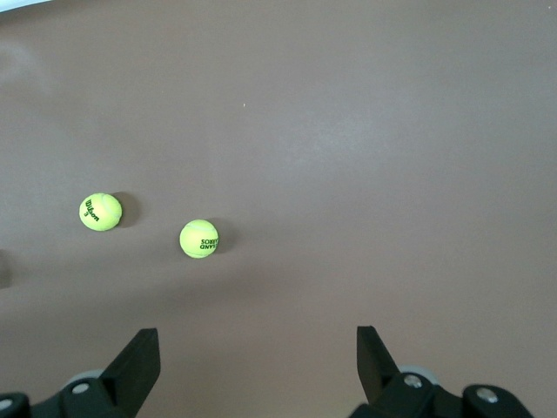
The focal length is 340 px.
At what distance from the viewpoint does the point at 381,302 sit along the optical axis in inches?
25.72

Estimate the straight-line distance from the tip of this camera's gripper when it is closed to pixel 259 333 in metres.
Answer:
0.530

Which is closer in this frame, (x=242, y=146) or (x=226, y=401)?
(x=242, y=146)

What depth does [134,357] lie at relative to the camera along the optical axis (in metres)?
0.125

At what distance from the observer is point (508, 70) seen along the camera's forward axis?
0.607 m

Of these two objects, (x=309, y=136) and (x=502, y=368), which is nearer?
(x=309, y=136)

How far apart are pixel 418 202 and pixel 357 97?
0.745 feet

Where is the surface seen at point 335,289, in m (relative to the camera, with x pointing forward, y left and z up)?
(0.651, -0.106, -0.153)

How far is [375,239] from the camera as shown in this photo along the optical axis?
641 millimetres

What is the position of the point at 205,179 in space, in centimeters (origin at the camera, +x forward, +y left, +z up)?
(63.3, 14.0, 5.7)

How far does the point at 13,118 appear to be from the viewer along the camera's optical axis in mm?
623

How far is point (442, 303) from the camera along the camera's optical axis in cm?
65.3

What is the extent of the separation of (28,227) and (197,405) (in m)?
0.483

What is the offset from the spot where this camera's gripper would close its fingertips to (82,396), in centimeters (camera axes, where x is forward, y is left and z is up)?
(-6.4, 4.8, 0.4)

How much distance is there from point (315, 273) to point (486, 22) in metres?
0.551

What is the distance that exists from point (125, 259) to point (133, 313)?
110 mm

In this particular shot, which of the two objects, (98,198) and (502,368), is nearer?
(98,198)

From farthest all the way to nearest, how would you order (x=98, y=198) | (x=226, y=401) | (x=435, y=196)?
(x=226, y=401)
(x=435, y=196)
(x=98, y=198)

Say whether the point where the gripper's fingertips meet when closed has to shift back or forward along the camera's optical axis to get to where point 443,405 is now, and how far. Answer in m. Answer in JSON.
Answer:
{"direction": "back", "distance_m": 0.064}

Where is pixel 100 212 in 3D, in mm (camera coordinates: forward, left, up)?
(584, 314, -3)

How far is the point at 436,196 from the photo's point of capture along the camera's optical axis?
2.074ft

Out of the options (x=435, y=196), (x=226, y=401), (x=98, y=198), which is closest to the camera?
(x=98, y=198)

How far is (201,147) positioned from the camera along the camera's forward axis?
627mm

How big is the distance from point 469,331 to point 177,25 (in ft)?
2.632

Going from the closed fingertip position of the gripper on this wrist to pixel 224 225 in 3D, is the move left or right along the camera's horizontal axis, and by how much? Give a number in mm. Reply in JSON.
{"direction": "left", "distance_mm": 96}

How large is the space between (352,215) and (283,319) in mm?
241

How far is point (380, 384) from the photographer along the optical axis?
0.379 ft
